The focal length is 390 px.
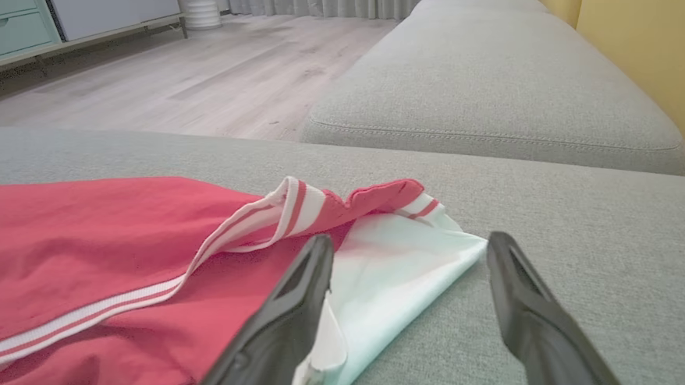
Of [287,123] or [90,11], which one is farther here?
[90,11]

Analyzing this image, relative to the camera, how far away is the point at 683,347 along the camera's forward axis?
0.151 metres

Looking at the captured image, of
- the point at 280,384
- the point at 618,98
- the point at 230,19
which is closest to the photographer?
the point at 280,384

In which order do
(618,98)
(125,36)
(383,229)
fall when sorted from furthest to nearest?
1. (125,36)
2. (618,98)
3. (383,229)

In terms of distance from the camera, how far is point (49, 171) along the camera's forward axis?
363mm

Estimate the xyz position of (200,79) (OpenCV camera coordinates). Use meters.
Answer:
(-0.673, -0.539, 2.014)

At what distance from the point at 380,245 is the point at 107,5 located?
8.950 ft

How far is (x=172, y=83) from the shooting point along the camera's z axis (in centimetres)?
198.4

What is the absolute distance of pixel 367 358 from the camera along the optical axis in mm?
162

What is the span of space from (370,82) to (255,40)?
7.953 feet

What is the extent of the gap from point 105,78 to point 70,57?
688 millimetres

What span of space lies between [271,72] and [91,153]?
5.801 ft

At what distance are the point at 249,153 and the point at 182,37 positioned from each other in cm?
303.7

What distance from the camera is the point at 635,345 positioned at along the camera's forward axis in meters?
0.154

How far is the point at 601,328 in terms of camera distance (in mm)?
164

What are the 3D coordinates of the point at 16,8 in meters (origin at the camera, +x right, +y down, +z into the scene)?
(-1.427, -0.808, 1.917)

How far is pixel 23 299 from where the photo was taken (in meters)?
0.194

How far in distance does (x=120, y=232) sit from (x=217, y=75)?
1.987 meters

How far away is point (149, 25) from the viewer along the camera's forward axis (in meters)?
2.673

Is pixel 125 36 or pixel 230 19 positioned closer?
pixel 125 36

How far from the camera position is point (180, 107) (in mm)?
1675

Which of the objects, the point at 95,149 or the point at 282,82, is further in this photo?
the point at 282,82

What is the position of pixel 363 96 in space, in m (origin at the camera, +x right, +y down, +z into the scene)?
(0.032, -0.141, 0.578)
